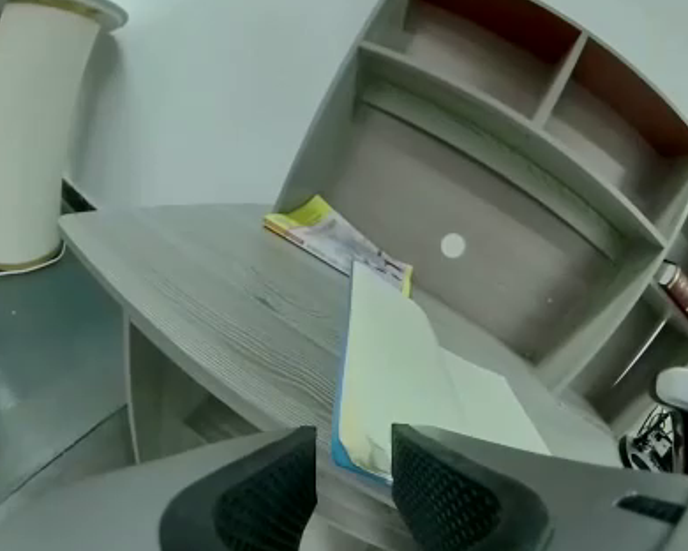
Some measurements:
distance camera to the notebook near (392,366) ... 16.4 cm
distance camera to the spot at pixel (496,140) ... 42.9 cm
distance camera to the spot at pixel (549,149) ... 32.9 cm
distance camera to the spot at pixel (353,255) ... 46.7 cm
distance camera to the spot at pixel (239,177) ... 66.7 cm
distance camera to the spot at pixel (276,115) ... 59.7 cm
